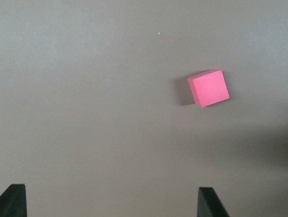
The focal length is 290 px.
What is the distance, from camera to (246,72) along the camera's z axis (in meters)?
0.637

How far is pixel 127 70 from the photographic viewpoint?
633 mm

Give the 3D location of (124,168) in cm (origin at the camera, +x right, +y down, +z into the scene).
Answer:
(-4.4, 13.6, 66.6)

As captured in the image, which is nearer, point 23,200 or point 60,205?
point 23,200

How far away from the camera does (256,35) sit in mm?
625

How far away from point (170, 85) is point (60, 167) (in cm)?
30.9

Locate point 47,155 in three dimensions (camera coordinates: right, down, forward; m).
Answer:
(-0.219, 0.106, 0.659)

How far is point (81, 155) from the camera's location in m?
0.660

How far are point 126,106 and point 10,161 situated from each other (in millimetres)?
296

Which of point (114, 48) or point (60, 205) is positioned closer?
point (114, 48)

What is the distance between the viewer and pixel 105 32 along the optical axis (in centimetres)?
62.0

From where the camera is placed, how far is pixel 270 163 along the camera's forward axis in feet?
2.192

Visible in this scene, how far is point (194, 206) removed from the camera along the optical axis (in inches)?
26.83

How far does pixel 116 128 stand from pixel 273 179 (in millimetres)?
369

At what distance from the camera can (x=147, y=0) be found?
0.611 metres

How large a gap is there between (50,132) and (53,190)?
0.447 ft

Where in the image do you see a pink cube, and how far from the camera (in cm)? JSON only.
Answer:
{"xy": [209, 88], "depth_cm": 58.5}

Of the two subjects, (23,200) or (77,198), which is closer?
(23,200)
